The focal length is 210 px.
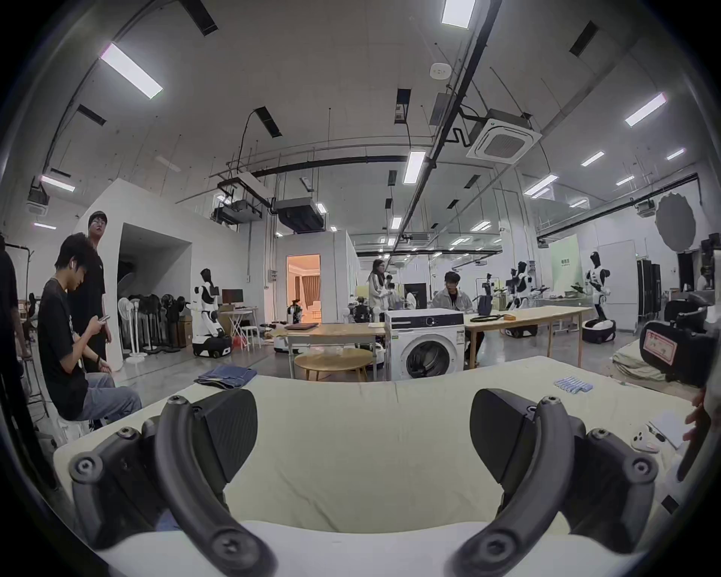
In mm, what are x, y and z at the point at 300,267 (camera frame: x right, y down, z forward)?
(-2046, -731, 7059)

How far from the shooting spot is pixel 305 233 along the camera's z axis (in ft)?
22.040

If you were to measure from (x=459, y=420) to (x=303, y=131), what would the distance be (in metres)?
6.360

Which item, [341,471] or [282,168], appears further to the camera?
[282,168]

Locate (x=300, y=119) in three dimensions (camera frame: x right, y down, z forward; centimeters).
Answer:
(-149.5, -420.7, 408.9)

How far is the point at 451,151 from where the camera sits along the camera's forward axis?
5398mm

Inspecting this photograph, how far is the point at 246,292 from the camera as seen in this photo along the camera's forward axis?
5.859 meters

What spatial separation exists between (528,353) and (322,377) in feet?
10.094

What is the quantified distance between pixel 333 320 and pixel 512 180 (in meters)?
7.868

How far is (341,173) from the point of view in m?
6.913

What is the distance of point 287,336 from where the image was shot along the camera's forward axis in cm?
160.9

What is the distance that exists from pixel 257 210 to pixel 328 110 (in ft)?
11.014

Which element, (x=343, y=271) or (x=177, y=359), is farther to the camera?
(x=343, y=271)

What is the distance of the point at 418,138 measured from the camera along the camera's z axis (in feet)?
16.238

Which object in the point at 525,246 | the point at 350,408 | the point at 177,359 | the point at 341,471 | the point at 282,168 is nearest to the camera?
the point at 341,471

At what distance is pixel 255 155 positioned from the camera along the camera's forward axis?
504.5cm

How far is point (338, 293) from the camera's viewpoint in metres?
6.644

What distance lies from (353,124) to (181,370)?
6312mm

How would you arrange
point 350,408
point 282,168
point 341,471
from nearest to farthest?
point 341,471 → point 350,408 → point 282,168

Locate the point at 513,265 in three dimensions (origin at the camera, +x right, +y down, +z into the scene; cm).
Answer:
(483.6, -74.4, 567.8)

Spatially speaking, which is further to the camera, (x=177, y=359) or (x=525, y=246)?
(x=525, y=246)

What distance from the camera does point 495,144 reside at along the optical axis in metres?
2.458

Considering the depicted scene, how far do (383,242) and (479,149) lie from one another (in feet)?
22.345
